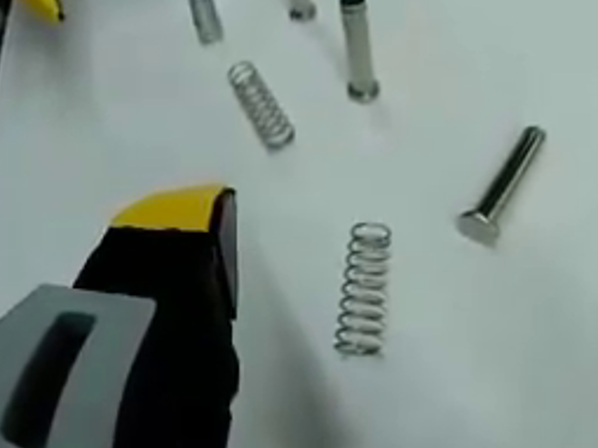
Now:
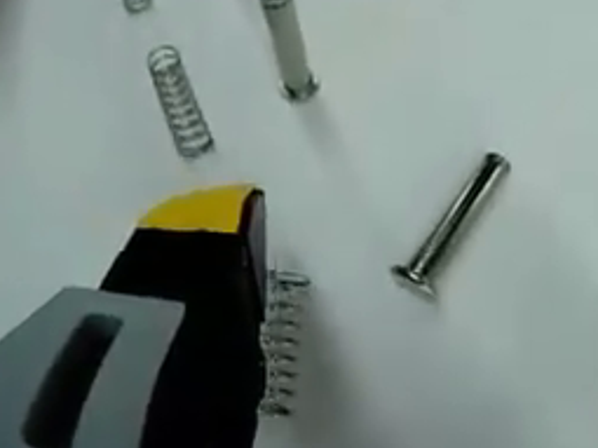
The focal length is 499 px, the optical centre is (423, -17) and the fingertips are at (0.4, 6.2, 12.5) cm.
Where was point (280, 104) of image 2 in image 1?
[348, 104]
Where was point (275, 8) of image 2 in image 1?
[351, 13]
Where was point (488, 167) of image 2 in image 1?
[530, 137]
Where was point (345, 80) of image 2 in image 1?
[401, 84]
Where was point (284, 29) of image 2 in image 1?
[357, 36]
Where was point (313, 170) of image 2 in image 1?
[380, 152]
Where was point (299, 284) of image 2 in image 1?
[380, 238]
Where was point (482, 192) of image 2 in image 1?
[528, 156]
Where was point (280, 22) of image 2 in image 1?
[354, 28]
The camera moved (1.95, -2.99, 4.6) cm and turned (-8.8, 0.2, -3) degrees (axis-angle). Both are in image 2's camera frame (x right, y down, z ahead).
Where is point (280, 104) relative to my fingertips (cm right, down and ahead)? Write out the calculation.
Match in image 1: (348, 104)
Lens distortion: small
With the camera's turn undone = (348, 104) rotated by (8.8, -0.2, 3) degrees = (344, 21)
Disparity in y = 21 − 104 = -83 px
Pixels from centre = 21 − (-17) = 38 px
Depth = (focal length × move down − pixels from centre × move ahead) / disparity = (499 × (-2.99) − 38 × 4.6) / (-83) = (-1492.01 − 174.8) / (-83) = -1666.81 / (-83) = 20.1 cm
Right of the camera ≈ -6.0 cm
Down from the camera ≈ 5.1 cm
Offset = (right, down, depth) − fingertips = (-6.0, 5.1, 20.1) − (0.4, 6.2, 12.5) = (-6.4, -1.1, 7.6) cm
Is that point where the fingertips would close? no
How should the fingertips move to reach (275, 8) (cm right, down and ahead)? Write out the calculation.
Match in image 1: (351, 13)
Lens distortion: small
With the camera's turn undone = (351, 13) rotated by (8.8, -0.2, 3) degrees = (350, -68)
Disparity in y = -68 − 8 = -76 px
Pixels from centre = -68 − (-17) = -51 px
Depth = (focal length × move down − pixels from centre × move ahead) / disparity = (499 × (-2.99) − (-51) × 4.6) / (-76) = (-1492.01 − (-234.6)) / (-76) = -1257.41 / (-76) = 16.5 cm
Right of the camera ≈ -5.1 cm
Down from the camera ≈ 0.8 cm
Offset = (right, down, depth) − fingertips = (-5.1, 0.8, 16.5) − (0.4, 6.2, 12.5) = (-5.5, -5.4, 4.0) cm
Is that point where the fingertips would close? no
